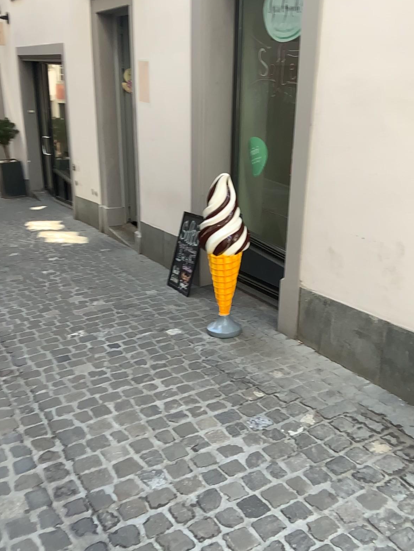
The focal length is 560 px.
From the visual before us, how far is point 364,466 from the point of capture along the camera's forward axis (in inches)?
82.0

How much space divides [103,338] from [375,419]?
66.9 inches

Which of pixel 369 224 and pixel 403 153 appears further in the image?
pixel 369 224

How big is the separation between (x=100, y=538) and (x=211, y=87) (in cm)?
302

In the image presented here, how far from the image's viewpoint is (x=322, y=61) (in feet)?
8.84

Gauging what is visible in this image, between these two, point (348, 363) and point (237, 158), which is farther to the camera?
point (237, 158)

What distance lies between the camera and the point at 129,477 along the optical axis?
2.10 m

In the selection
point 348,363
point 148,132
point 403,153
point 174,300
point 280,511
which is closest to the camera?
point 280,511

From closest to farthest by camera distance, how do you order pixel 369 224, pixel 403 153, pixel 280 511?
pixel 280 511, pixel 403 153, pixel 369 224

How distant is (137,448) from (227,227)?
1.36m

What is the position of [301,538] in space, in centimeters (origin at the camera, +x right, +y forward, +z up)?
(30, 177, -83)

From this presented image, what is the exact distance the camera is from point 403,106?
2.28 metres

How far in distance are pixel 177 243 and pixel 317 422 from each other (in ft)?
7.35

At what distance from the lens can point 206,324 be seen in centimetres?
354

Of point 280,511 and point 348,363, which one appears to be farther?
point 348,363

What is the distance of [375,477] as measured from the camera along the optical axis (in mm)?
2021

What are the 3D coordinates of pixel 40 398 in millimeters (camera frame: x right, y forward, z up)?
(-792, 2681, -584)

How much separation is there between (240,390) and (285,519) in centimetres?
89

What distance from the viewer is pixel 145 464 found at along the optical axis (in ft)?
7.10

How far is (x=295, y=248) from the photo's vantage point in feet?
10.3

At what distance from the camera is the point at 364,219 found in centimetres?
259

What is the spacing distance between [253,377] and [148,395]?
538 millimetres

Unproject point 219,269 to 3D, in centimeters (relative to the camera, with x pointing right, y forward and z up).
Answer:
(7, 324, 4)
